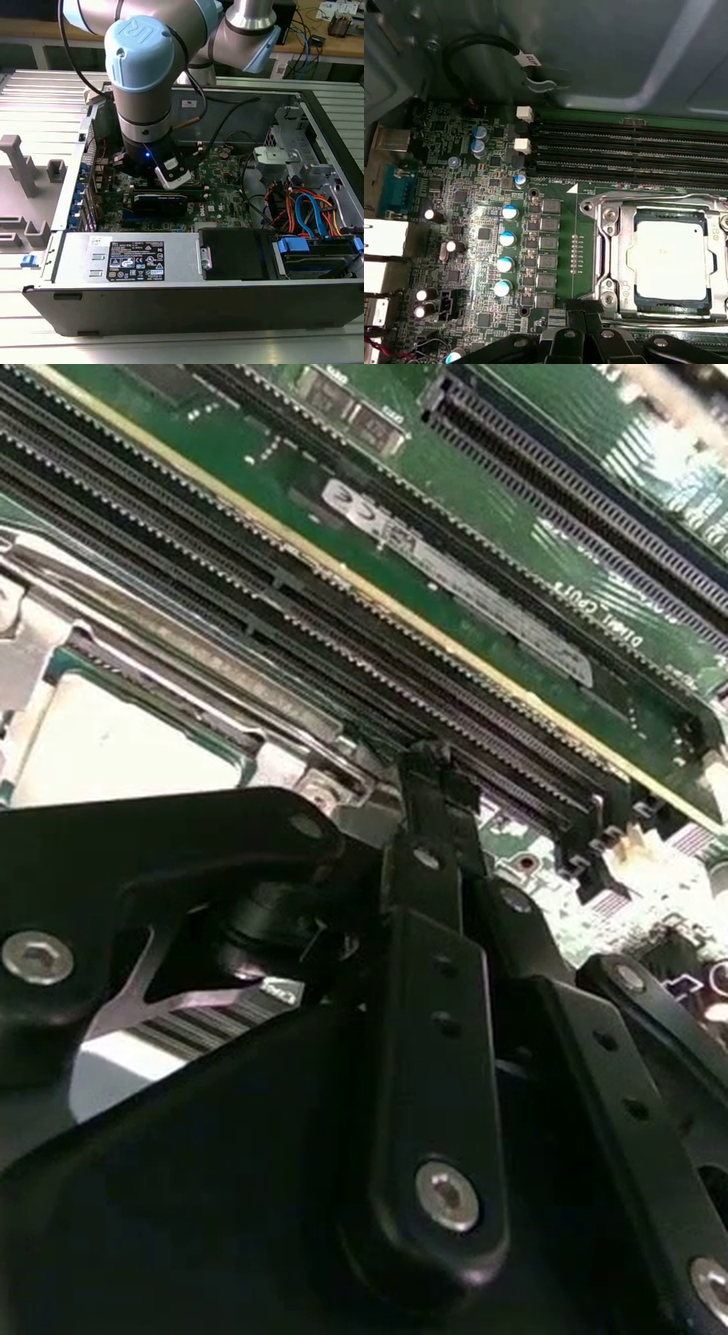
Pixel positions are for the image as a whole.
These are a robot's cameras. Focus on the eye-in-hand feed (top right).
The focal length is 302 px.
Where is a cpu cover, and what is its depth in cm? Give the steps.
Position in the image: (663, 203)
Edges: (667, 329), (672, 195)
Apparent size = sqrt((672 - 667)**2 + (329 - 195)**2) = 134 px
Physical size ~ 7.4 cm
Distance from the camera = focal length * physical size / apparent size = 302 * 7.4 / 134 = 16.7 cm
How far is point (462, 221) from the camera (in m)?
0.173
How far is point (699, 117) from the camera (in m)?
0.193
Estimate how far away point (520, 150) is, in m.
0.170
